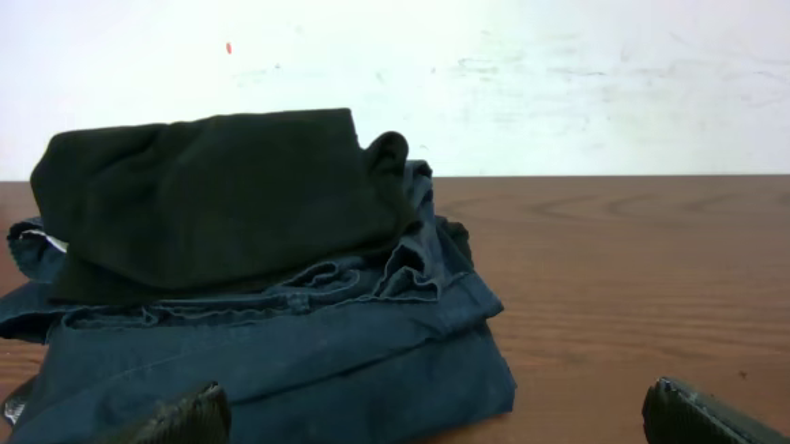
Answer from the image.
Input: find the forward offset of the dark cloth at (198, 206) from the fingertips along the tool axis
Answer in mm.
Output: 173 mm.
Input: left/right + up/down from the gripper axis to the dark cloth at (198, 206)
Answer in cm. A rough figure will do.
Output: Left 14 cm; down 2 cm.
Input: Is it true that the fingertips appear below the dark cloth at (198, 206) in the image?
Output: Yes.
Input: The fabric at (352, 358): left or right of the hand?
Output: Left.
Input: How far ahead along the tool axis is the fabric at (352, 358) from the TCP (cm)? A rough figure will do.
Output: 11 cm.
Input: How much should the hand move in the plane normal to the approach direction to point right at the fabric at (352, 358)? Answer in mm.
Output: Left 45 mm; down 81 mm.
